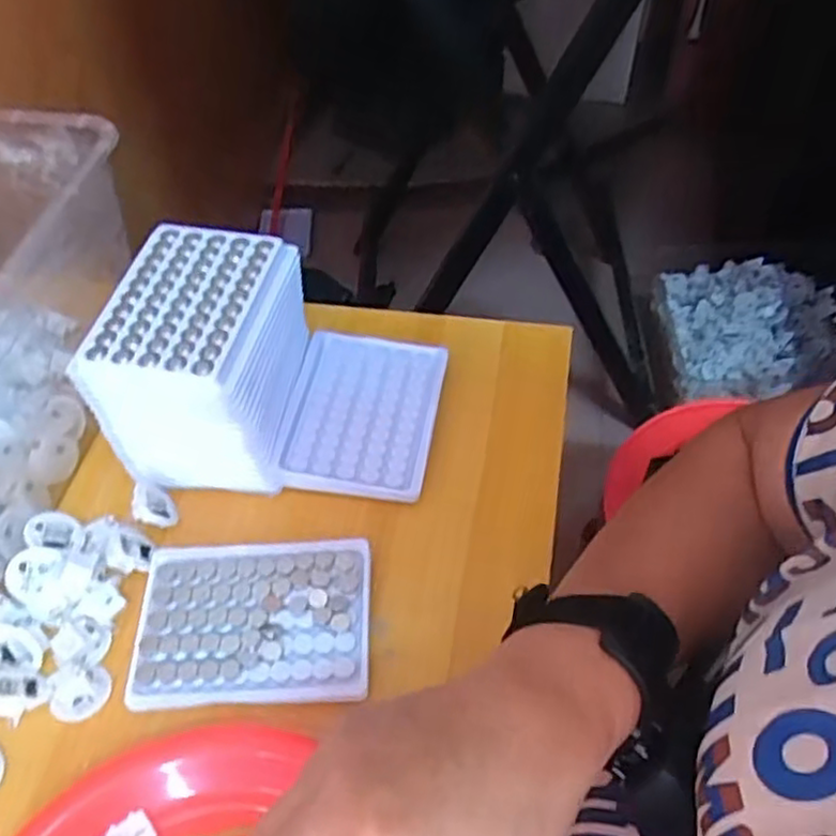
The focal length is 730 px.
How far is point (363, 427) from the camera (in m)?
0.480
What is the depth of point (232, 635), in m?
0.410
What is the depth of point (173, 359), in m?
0.410
